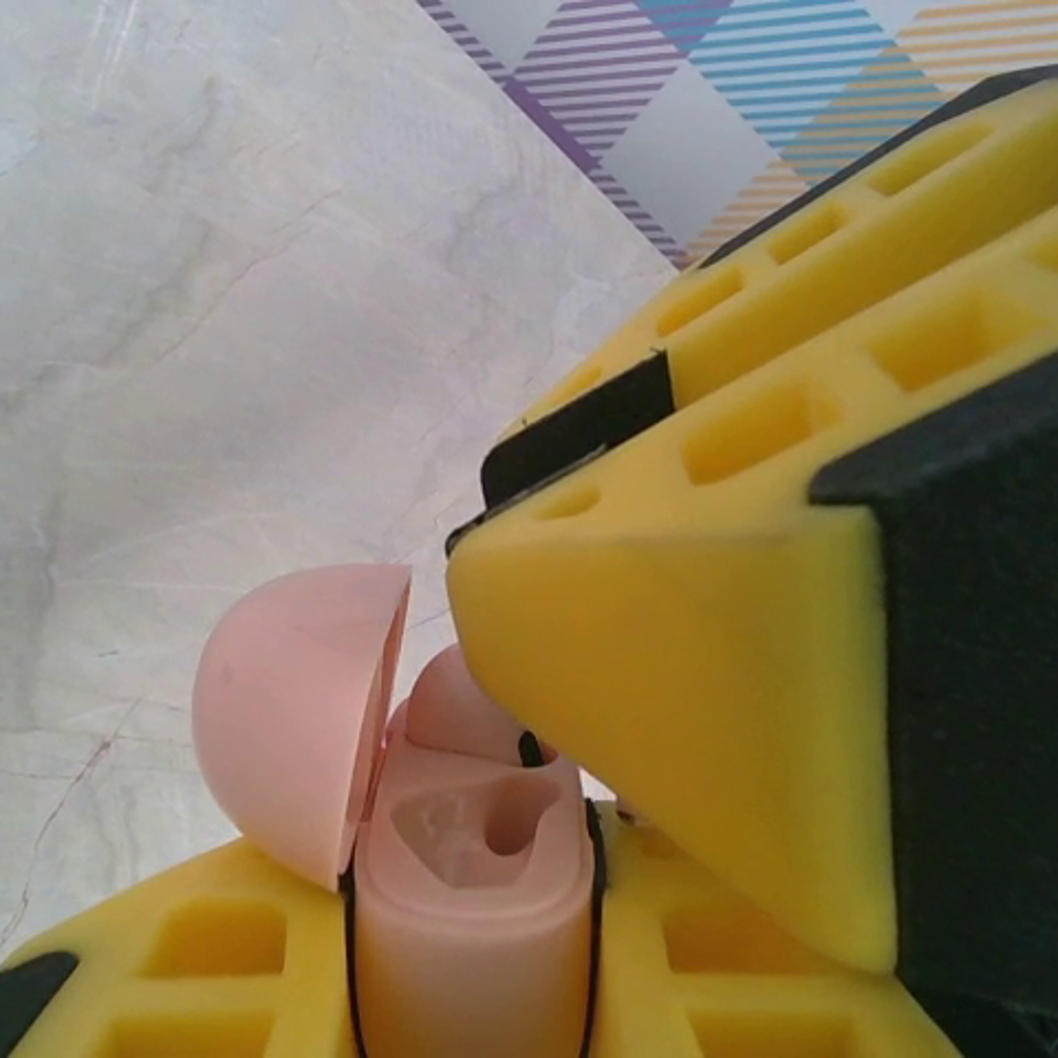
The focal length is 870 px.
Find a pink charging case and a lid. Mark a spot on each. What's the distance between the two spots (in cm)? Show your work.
Pink charging case: at (474, 858), depth ≈ 7.4 cm
Lid: at (294, 682), depth ≈ 7.0 cm
Gap across the image ≈ 2.2 cm
Depth gap = 7.4 - 7.0 = 0.4 cm
Distance = √(gap across the image² + depth gap²) = √(2.2² + 0.4²) = 2.2 cm
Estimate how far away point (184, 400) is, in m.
0.27
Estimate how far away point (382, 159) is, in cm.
41.9
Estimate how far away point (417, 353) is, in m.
0.35
